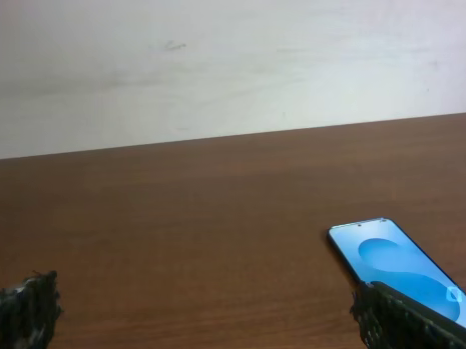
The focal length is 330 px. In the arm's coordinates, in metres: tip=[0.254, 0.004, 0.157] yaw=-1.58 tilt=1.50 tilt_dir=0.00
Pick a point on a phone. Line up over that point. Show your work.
Phone: at (385, 259)
Going straight down, the gripper lands: below the image
Error right in the image ≈ 0.148 m
Error up in the image ≈ 0.167 m
Image right, in the arm's axes = (cos(yaw), sin(yaw)) = (cos(-1.58), sin(-1.58)) = (-0.009, -1.000)
Image up, in the arm's axes = (-sin(yaw), cos(yaw)) = (1.000, -0.009)
Move = error right × image right + error up × image up = 0.148 × (-0.009, -1.000) + 0.167 × (1.000, -0.009) = (0.166, -0.150) m
New position = tip + move = (0.254, 0.004) + (0.166, -0.150) = (0.420, -0.146) m
Length of the move = √(0.166² + (-0.150)²) = 0.224 m
Lined up already (within 0.02 m)? 0.224 ≥ 0.02, so no
